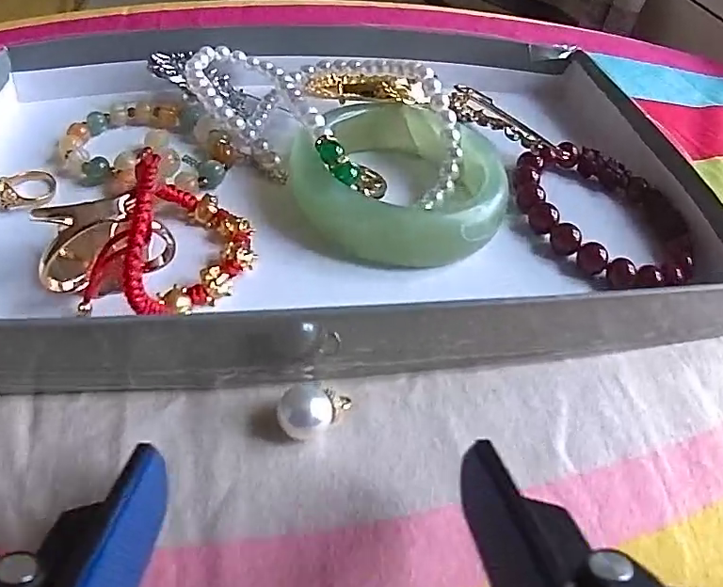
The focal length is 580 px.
**For this image, determine the depth of the grey tray @ (299, 350). Answer in cm. Tell me briefly.**
Roughly 14.1 centimeters from the viewpoint.

**how far apart the spot at (540, 542) and the spot at (134, 156)
Answer in cm. Tell me briefly.**
My estimate is 18.2 centimeters.

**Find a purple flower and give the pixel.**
I'd need a view that shows the purple flower, and this one doesn't.

**Range to the spot at (522, 253)? Answer in cm. Tell me briefly.**
Estimated at 20.0 centimeters.

